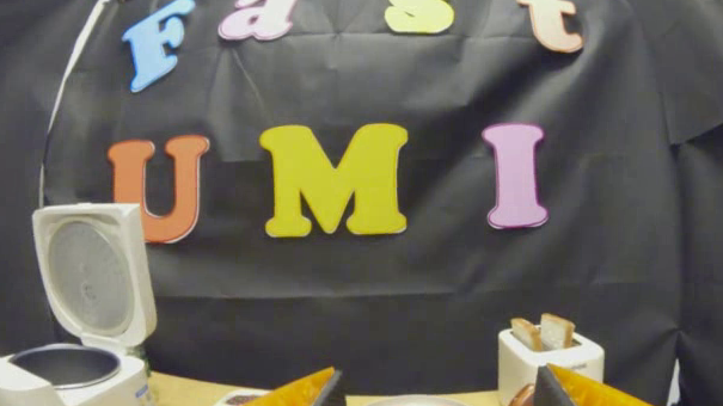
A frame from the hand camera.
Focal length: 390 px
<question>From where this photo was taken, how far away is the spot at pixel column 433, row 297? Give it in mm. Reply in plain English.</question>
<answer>The spot at pixel column 433, row 297 appears at a camera distance of 915 mm.</answer>
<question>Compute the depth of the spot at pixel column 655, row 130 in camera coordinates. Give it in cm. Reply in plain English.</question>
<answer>Along the camera's viewing axis, the spot at pixel column 655, row 130 is 85.5 cm out.</answer>
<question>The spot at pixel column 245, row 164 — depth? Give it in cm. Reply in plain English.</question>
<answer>The depth of the spot at pixel column 245, row 164 is 95.4 cm.</answer>
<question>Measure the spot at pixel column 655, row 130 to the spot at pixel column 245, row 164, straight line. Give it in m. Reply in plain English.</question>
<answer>The Euclidean distance from the spot at pixel column 655, row 130 to the spot at pixel column 245, row 164 measures 1.149 m.</answer>
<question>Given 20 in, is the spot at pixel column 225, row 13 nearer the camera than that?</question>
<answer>Nope.</answer>
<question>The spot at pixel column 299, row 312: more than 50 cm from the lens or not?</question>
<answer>Yep.</answer>
